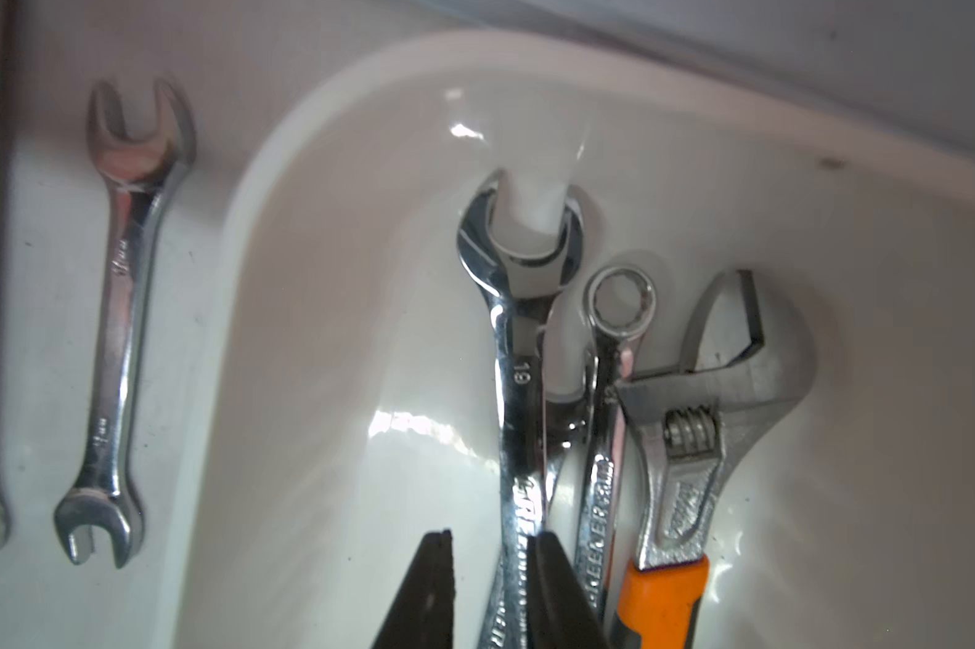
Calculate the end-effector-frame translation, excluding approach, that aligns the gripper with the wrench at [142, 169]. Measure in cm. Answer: 13.1 cm to the left, then 6.7 cm up.
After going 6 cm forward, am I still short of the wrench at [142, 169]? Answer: Yes.
